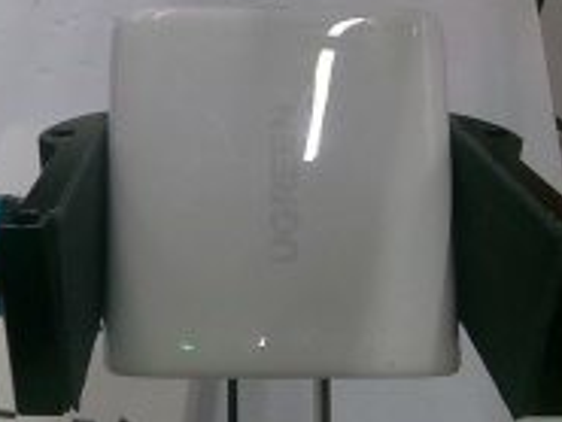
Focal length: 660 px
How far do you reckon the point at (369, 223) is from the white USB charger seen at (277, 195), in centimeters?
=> 1.1
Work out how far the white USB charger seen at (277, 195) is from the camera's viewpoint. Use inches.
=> 3.2
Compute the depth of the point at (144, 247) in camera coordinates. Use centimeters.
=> 8.6
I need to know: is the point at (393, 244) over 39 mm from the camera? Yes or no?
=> Yes.
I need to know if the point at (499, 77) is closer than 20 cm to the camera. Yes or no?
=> No.
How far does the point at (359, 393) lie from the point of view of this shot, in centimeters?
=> 23.2
